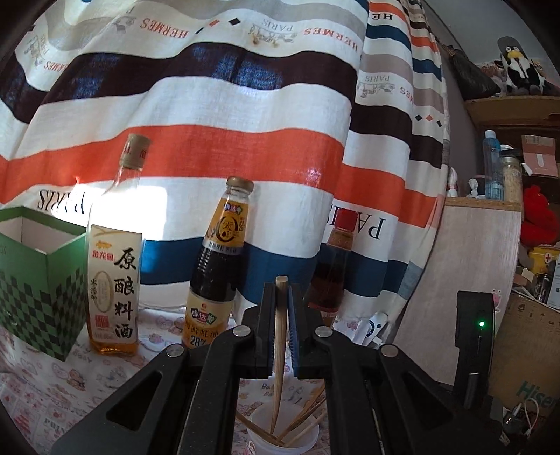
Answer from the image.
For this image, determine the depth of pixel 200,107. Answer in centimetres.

21.4 centimetres

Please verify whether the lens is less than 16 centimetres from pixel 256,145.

No

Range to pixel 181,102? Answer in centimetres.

20.4 centimetres

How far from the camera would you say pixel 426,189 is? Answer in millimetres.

339 millimetres

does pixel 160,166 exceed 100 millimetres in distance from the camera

Yes

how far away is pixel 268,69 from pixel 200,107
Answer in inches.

4.5 inches

